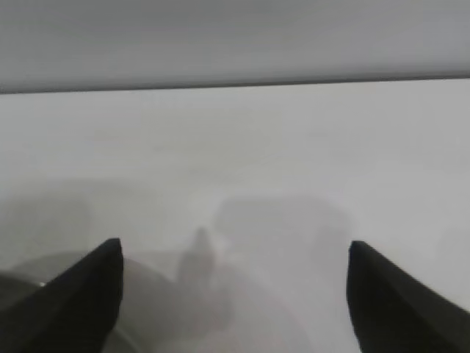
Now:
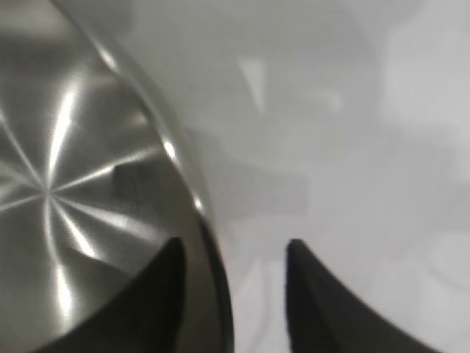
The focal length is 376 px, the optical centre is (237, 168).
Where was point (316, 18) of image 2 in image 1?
[263, 187]
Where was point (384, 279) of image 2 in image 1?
out of view
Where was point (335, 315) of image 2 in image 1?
on the gripper
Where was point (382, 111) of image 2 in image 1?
[311, 245]
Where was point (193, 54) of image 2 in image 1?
[183, 210]
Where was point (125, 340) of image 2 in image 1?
on the gripper
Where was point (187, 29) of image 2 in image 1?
[180, 195]
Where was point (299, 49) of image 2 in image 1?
[254, 206]
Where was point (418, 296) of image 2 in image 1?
out of view
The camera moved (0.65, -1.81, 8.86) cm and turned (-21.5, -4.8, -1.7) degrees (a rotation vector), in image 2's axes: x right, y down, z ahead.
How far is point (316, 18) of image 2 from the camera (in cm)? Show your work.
Same point in image 1: (263, 187)
Lens distortion: small
With the camera's turn undone = (263, 187) rotated by (21.5, 4.8, 1.7) degrees = (299, 42)
Disparity in y = 42 − 18 = 24 px
Pixels from centre = 42 − 168 = -126 px
Depth = (focal length × move down − pixels from centre × move ahead) / disparity = (376 × (-1.81) − (-126) × 8.86) / 24 = (-680.56 − (-1116.36)) / 24 = 435.8 / 24 = 18.2 cm
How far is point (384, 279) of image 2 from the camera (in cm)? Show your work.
Same point in image 1: out of view, so can't triangulate
Estimated depth ≈ 20.6 cm
